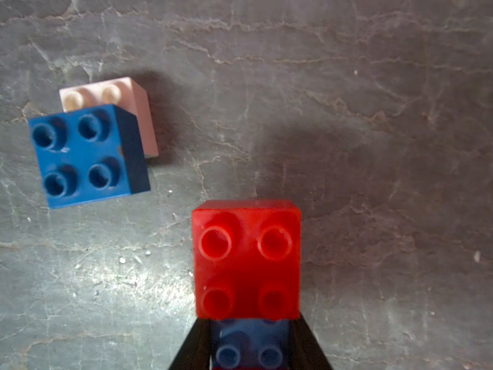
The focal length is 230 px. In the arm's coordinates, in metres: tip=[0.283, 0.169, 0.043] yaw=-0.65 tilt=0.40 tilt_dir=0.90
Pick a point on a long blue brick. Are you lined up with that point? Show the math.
Long blue brick: at (250, 349)
Where the gripper would land: (245, 326)
Error right in the image ≈ 0.001 m
Error up in the image ≈ 0.001 m
Image right, in the arm's axes = (cos(yaw), sin(yaw)) = (cos(-0.65), sin(-0.65)) = (0.796, -0.605)
Image up, in the arm's axes = (-sin(yaw), cos(yaw)) = (0.605, 0.796)
Move = error right * image right + error up * image up = 0.001 * (0.796, -0.605) + 0.001 * (0.605, 0.796) = (0.001, 0.000) m
Goal = tip + move = (0.283, 0.169) + (0.001, 0.000) = (0.284, 0.169) m
Length of the move = sqrt(0.001^2 + 0.000^2) = 0.001 m
Lined up (within 0.02 m)? 0.001 < 0.02, so yes
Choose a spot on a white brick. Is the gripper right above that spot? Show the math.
White brick: at (138, 104)
Where the gripper would land: (245, 326)
Error right in the image ≈ -0.050 m
Error up in the image ≈ 0.089 m
Image right, in the arm's axes = (cos(yaw), sin(yaw)) = (cos(-0.65), sin(-0.65)) = (0.796, -0.605)
Image up, in the arm's axes = (-sin(yaw), cos(yaw)) = (0.605, 0.796)
Move = error right * image right + error up * image up = -0.050 * (0.796, -0.605) + 0.089 * (0.605, 0.796) = (0.014, 0.101) m
Goal = tip + move = (0.283, 0.169) + (0.014, 0.101) = (0.297, 0.270) m
Length of the move = sqrt(0.014^2 + 0.101^2) = 0.102 m
Lined up (within 0.02 m)? 0.102 >= 0.02, so no
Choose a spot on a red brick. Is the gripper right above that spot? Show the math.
Red brick: at (247, 259)
Where the gripper would land: (245, 326)
Error right in the image ≈ 0.000 m
Error up in the image ≈ 0.035 m
Image right, in the arm's axes = (cos(yaw), sin(yaw)) = (cos(-0.65), sin(-0.65)) = (0.796, -0.605)
Image up, in the arm's axes = (-sin(yaw), cos(yaw)) = (0.605, 0.796)
Move = error right * image right + error up * image up = 0.000 * (0.796, -0.605) + 0.035 * (0.605, 0.796) = (0.021, 0.028) m
Goal = tip + move = (0.283, 0.169) + (0.021, 0.028) = (0.304, 0.197) m
Length of the move = sqrt(0.021^2 + 0.028^2) = 0.035 m
Lined up (within 0.02 m)? 0.035 >= 0.02, so no
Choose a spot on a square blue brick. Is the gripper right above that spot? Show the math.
Square blue brick: at (87, 157)
Where the gripper would land: (245, 326)
Error right in the image ≈ -0.059 m
Error up in the image ≈ 0.064 m
Image right, in the arm's axes = (cos(yaw), sin(yaw)) = (cos(-0.65), sin(-0.65)) = (0.796, -0.605)
Image up, in the arm's axes = (-sin(yaw), cos(yaw)) = (0.605, 0.796)
Move = error right * image right + error up * image up = -0.059 * (0.796, -0.605) + 0.064 * (0.605, 0.796) = (-0.008, 0.087) m
Goal = tip + move = (0.283, 0.169) + (-0.008, 0.087) = (0.275, 0.256) m
Length of the move = sqrt((-0.008)^2 + 0.087^2) = 0.087 m
Lined up (within 0.02 m)? 0.087 >= 0.02, so no
